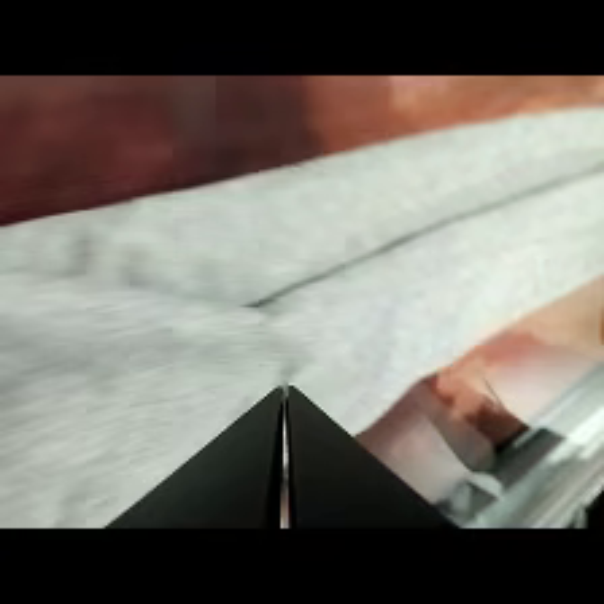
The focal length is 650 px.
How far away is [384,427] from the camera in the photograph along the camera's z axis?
0.444 m

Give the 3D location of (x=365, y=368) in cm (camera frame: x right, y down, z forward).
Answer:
(4.5, 3.0, 34.8)

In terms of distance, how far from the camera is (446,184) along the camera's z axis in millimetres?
352

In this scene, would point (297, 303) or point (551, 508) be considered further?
point (551, 508)

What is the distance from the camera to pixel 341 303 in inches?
12.51

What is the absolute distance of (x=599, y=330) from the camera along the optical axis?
63.4cm

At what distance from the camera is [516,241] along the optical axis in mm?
415

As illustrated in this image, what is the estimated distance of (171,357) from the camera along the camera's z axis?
0.260 meters

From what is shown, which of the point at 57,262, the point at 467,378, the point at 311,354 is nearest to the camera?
the point at 57,262

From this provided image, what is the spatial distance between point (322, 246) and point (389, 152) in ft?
0.201

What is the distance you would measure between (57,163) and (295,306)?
0.395 feet

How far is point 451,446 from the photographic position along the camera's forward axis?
521 millimetres

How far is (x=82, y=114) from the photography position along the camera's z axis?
0.769 ft

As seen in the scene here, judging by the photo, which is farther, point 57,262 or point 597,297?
point 597,297

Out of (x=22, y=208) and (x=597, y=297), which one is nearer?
(x=22, y=208)

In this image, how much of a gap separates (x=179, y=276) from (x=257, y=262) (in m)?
0.040

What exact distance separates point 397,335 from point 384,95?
128 millimetres

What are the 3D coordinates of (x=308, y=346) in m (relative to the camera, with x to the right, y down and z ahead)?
(0.013, 0.016, 0.311)

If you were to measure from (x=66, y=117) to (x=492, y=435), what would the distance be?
0.458 meters

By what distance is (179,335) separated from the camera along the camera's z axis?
0.849 ft

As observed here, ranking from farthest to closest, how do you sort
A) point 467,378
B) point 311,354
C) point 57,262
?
point 467,378 > point 311,354 > point 57,262

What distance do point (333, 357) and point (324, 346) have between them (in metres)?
0.010

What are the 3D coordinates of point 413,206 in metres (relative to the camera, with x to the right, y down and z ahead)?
(0.070, -0.056, 0.341)
